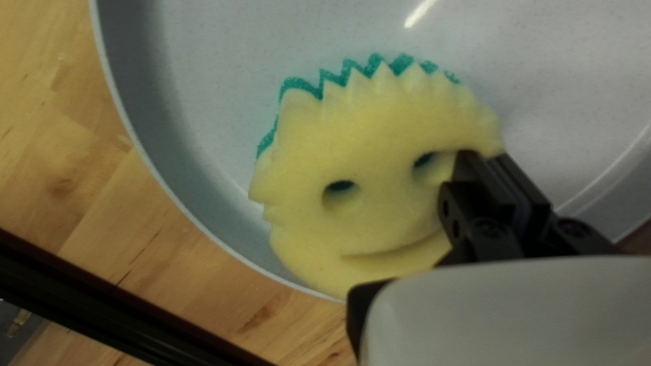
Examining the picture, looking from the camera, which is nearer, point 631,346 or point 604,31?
point 631,346

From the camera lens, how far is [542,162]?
19.1 centimetres

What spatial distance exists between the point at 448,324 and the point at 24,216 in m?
0.207

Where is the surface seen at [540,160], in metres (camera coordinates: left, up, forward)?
(-0.103, 0.011, 0.191)

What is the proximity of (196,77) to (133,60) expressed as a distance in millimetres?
24

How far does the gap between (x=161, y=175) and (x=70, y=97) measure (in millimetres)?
53

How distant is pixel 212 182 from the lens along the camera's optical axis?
178 mm

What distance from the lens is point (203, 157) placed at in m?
0.175

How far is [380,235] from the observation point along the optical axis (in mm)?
167

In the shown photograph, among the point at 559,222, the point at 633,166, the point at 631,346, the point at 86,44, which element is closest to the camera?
the point at 631,346

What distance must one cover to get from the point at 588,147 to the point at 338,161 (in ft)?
0.414

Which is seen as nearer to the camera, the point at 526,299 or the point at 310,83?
the point at 526,299

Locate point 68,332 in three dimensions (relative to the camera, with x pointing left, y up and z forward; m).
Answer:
(0.150, -0.087, 0.229)

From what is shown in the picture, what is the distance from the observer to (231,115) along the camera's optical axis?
169mm

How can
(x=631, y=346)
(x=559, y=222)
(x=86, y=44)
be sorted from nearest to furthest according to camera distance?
(x=631, y=346)
(x=559, y=222)
(x=86, y=44)

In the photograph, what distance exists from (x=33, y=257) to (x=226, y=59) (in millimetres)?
146

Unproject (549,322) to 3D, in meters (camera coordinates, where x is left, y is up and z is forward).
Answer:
(-0.038, -0.024, 0.067)

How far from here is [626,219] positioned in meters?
0.185

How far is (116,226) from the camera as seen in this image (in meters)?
0.196

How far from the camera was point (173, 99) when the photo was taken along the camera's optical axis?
0.531 ft

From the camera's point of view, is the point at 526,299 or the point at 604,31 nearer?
the point at 526,299

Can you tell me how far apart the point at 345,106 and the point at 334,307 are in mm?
139

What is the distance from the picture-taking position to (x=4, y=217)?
0.189m
